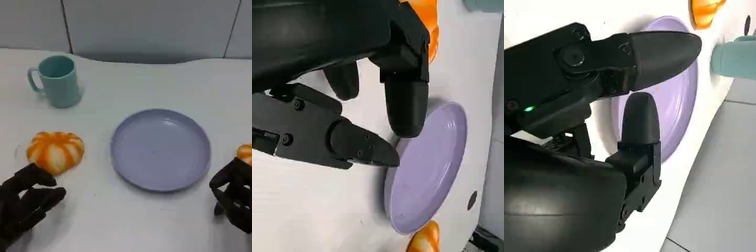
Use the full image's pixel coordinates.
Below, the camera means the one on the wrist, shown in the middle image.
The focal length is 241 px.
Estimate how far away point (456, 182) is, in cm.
50.3
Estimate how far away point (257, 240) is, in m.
0.187
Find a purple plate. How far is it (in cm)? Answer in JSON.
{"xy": [430, 173], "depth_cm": 38.5}
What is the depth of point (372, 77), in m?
0.235
